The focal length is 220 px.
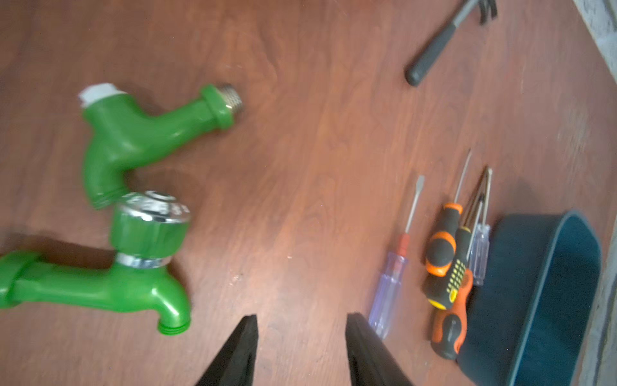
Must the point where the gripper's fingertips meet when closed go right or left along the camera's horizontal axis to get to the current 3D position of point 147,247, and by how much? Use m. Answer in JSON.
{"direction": "left", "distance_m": 0.089}

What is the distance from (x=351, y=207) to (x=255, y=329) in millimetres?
148

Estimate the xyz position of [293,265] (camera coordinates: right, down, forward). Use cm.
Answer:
(-1.1, 6.0, 19.5)

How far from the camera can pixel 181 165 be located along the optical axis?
0.155m

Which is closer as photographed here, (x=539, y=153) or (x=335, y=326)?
(x=335, y=326)

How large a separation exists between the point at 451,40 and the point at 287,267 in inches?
12.07

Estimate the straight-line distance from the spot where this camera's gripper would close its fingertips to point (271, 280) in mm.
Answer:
99

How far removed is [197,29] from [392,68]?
18.3 cm

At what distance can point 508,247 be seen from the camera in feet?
0.983

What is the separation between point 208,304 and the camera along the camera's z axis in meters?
0.169

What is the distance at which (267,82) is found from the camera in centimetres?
17.5

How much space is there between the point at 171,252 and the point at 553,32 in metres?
0.600

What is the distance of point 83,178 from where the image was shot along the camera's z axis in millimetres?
127

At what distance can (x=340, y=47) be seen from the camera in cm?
19.9

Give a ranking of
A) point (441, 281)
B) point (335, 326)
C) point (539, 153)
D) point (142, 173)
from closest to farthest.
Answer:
point (142, 173) < point (335, 326) < point (441, 281) < point (539, 153)

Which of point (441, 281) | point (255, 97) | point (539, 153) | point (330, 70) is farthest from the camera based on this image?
point (539, 153)

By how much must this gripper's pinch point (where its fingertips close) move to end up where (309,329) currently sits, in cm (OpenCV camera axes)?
(0.4, 7.0, 11.1)

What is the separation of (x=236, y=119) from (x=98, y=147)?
3.31 inches

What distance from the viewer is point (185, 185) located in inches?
6.18

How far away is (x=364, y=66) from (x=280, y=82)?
9.0cm

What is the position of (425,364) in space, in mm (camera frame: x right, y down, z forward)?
(153, 202, 273)

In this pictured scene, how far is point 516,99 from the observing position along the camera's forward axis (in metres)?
0.320

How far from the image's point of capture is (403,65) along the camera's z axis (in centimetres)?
23.0

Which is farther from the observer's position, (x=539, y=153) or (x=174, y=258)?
(x=539, y=153)

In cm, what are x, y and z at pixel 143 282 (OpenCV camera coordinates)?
(-9.7, 4.9, 12.9)

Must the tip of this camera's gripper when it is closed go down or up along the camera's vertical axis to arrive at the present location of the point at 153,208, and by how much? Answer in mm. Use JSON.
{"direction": "up", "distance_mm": 43}

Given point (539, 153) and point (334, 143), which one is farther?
point (539, 153)
